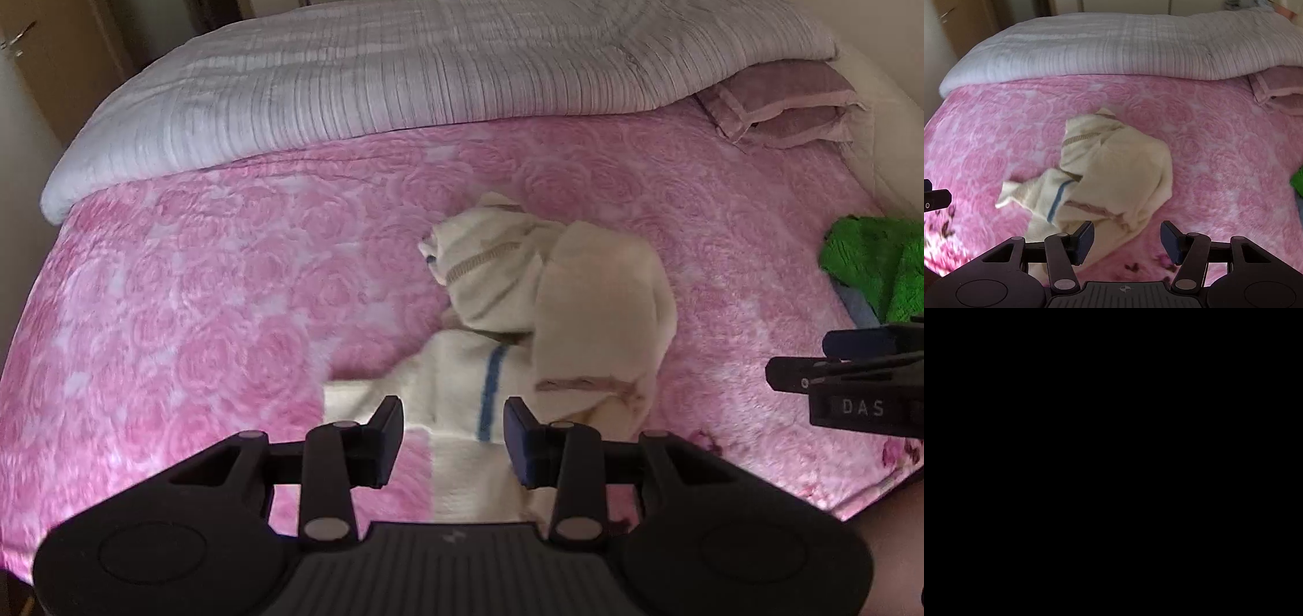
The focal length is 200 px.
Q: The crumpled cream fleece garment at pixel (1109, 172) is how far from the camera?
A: 42.8cm
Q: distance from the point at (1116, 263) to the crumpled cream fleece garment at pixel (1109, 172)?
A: 19.0cm
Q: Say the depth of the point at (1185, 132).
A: 58.1cm
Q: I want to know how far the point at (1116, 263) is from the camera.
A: 37.9cm
